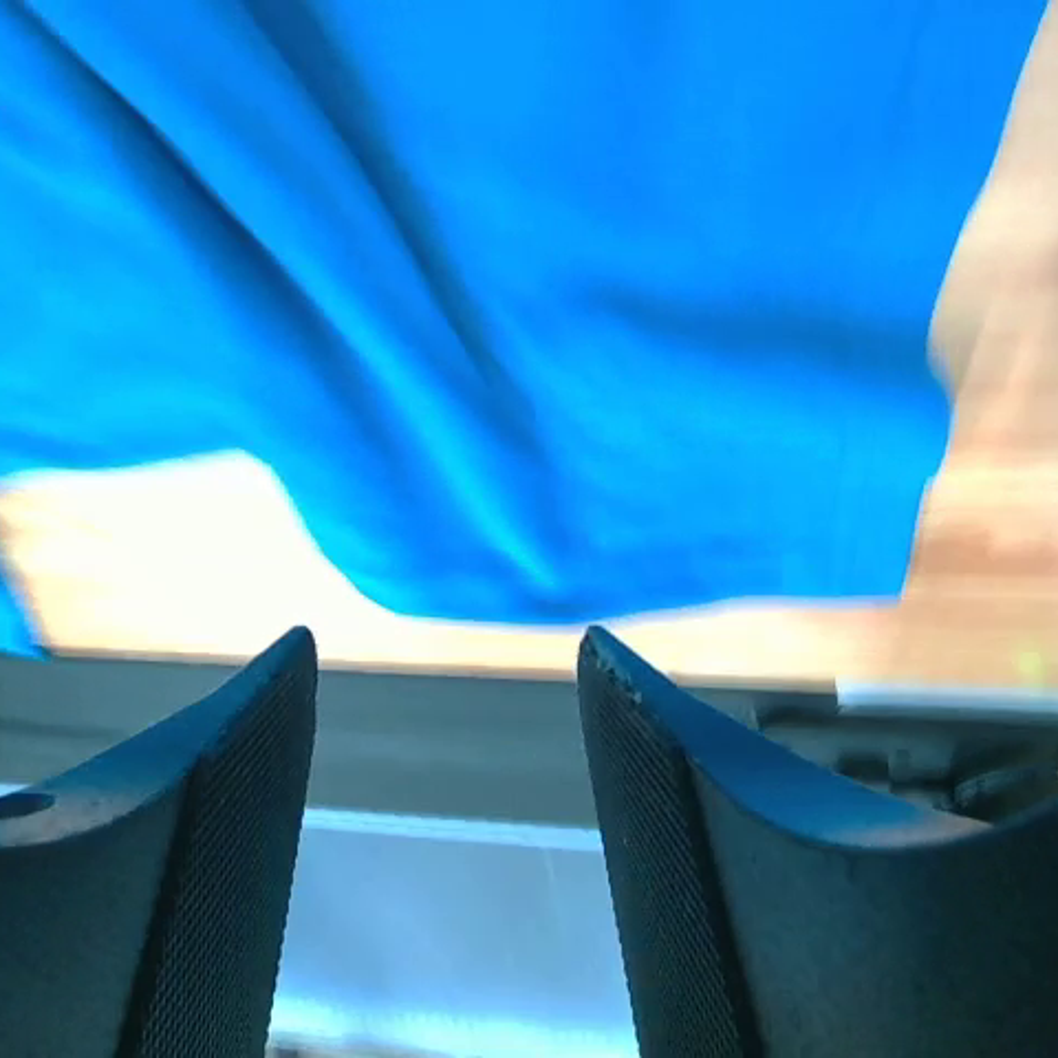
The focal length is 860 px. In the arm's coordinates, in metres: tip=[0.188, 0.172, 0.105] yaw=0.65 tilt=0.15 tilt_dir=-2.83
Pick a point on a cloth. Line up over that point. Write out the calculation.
Cloth: at (556, 287)
Spot straight below the gripper: (505, 336)
Error right in the picture: about 0.011 m
Error up in the picture: about 0.015 m
Picture right, in the arm's axes = (cos(yaw), sin(yaw)) = (cos(0.65), sin(0.65)) = (0.796, 0.605)
Picture up, in the arm's axes = (-sin(yaw), cos(yaw)) = (-0.605, 0.796)
Move = error right * picture right + error up * picture up = 0.011 * (0.796, 0.605) + 0.015 * (-0.605, 0.796) = (0.000, 0.019) m
New position = tip + move = (0.188, 0.172) + (0.000, 0.019) = (0.188, 0.191) m
Length of the move = sqrt(0.000^2 + 0.019^2) = 0.019 m
Lined up before the move (within 0.02 m)? 0.019 < 0.02, so yes
